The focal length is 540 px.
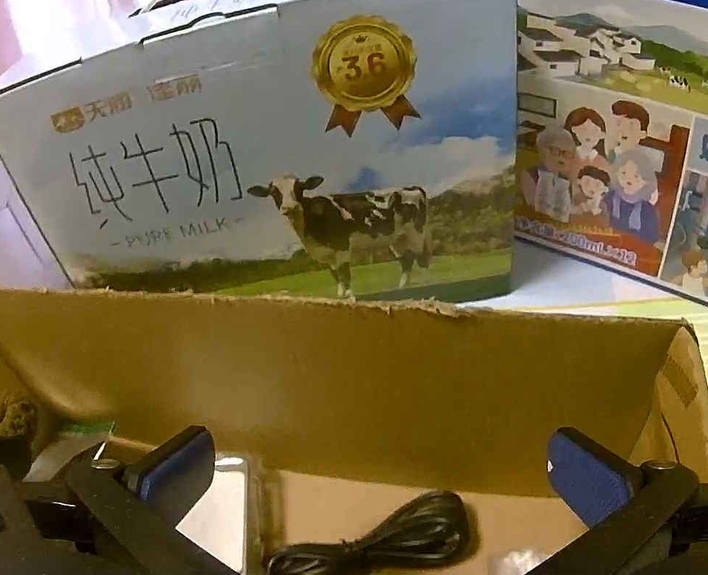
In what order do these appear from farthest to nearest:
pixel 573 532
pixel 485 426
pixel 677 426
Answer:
pixel 573 532, pixel 485 426, pixel 677 426

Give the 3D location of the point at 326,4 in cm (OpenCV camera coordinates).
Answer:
(-1.2, -11.8, 20.7)

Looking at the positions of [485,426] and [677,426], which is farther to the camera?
[485,426]

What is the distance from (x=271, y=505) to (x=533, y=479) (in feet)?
0.418

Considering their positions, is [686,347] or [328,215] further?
[328,215]

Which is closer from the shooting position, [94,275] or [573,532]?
[573,532]

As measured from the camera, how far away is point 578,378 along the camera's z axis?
165 millimetres

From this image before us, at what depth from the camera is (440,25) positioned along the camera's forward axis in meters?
0.214

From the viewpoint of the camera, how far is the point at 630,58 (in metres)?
0.236

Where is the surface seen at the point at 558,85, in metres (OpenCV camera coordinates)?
(0.112, -0.113, 0.273)

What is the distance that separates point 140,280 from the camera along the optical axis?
30.6cm

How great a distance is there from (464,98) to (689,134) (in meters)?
0.124

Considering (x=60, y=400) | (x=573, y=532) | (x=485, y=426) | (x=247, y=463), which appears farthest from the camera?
(x=60, y=400)

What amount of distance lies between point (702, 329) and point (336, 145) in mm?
242

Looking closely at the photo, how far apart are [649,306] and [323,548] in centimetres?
24.0

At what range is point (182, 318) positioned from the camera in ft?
0.642

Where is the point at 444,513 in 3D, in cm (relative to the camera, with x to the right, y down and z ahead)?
(3.8, 9.6, 21.5)

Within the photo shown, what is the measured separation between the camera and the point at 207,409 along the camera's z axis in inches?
9.45

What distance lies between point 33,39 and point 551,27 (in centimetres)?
132.8

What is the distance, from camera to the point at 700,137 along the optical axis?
236 millimetres

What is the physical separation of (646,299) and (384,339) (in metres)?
0.220

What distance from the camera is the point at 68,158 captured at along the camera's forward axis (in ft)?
0.813

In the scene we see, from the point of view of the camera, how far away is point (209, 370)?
21.5 centimetres
